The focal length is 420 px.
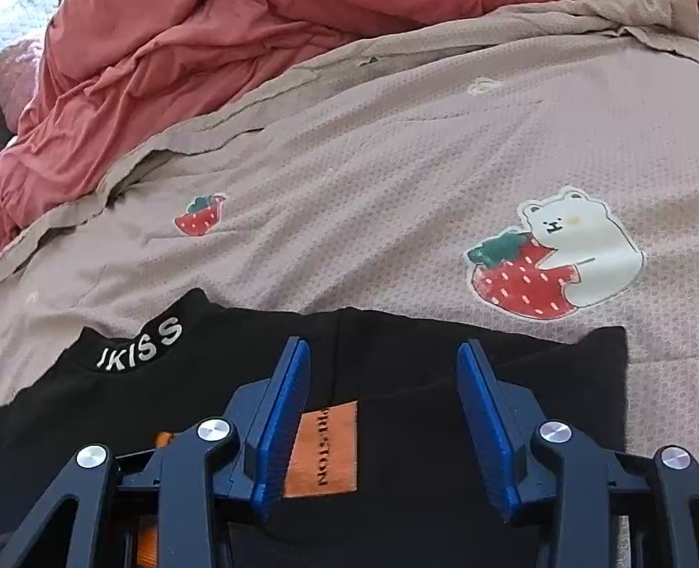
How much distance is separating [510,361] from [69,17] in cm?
72.0

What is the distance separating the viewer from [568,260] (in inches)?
7.89

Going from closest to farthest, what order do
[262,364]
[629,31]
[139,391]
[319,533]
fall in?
[319,533] < [262,364] < [139,391] < [629,31]

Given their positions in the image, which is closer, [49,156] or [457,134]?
[457,134]

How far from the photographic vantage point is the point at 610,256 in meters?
0.19

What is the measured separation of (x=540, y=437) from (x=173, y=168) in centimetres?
48.5

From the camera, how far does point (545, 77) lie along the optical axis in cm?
31.4

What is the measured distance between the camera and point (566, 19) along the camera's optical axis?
0.32m

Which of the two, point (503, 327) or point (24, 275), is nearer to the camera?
point (503, 327)

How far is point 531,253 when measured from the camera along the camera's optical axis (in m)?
0.22

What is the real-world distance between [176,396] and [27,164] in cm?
54.9

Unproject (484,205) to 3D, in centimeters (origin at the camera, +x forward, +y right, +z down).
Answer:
(25.2, 8.5, -4.9)

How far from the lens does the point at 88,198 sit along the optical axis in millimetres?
509

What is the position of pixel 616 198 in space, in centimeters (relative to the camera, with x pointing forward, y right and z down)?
(20.5, 15.4, -4.7)

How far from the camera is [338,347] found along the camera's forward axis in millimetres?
226

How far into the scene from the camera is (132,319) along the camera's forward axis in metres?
0.33

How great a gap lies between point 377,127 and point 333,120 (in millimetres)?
46

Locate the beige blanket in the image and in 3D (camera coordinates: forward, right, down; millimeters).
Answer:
(524, 125), at (283, 132, -119)
